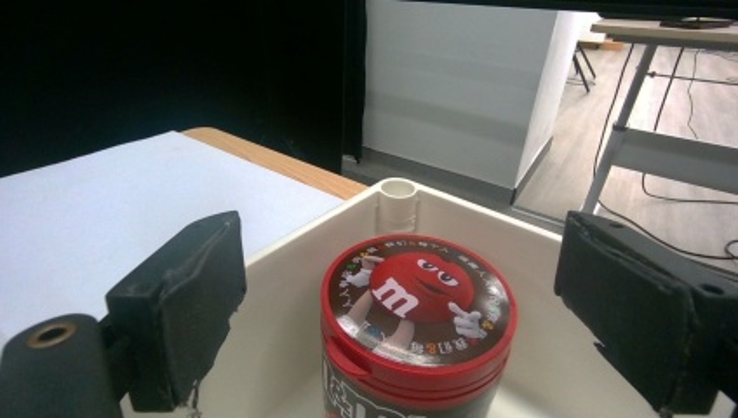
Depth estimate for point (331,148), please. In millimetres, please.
1317 mm or so.
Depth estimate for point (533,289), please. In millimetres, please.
154 mm or so.
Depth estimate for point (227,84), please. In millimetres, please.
1193 mm or so.
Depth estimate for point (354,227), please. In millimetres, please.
167 mm or so.
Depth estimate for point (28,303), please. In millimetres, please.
216 mm or so.
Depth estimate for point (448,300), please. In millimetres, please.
119 mm or so.
